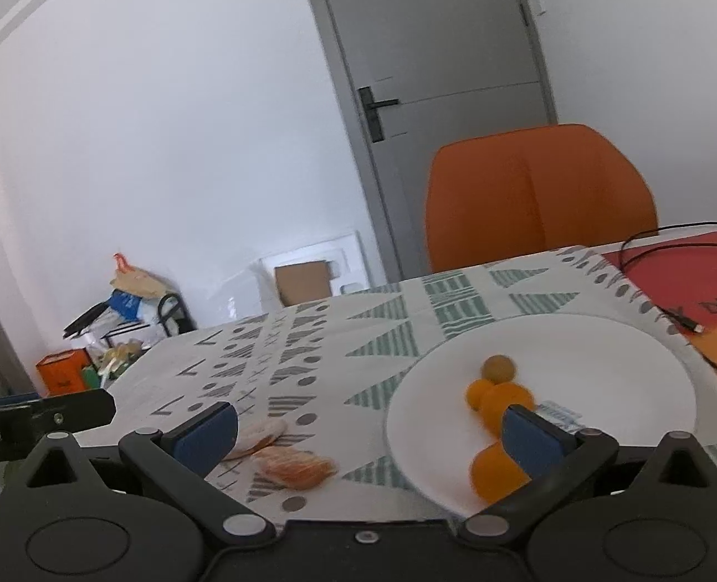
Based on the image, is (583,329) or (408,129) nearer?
(583,329)

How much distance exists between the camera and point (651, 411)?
207mm

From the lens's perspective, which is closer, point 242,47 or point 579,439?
point 579,439

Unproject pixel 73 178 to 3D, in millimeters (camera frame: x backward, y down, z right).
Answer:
(-1729, -600, -1481)

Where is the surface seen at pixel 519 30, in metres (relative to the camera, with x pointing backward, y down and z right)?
(-1.372, -1.086, 0.654)

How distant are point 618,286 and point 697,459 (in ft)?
1.186

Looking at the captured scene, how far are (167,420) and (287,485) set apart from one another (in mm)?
192

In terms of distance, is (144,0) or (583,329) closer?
(583,329)

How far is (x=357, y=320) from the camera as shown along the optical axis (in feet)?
1.585

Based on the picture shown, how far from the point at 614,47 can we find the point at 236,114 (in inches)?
57.04

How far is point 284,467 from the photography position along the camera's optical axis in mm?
264

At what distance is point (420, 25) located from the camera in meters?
1.406

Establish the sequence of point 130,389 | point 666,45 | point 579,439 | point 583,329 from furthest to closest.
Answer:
point 666,45
point 130,389
point 583,329
point 579,439

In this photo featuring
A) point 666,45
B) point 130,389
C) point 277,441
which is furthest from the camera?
point 666,45

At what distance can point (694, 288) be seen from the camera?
0.343m

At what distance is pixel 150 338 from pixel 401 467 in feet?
6.122

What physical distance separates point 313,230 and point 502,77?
3.398ft

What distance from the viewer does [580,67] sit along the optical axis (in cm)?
114.0

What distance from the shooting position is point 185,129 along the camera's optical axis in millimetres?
1629

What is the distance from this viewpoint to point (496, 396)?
9.83 inches

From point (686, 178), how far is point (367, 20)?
129.2cm

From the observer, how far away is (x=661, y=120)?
0.803m

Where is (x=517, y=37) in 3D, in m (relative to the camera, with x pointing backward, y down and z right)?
(-1.386, -1.054, 0.647)
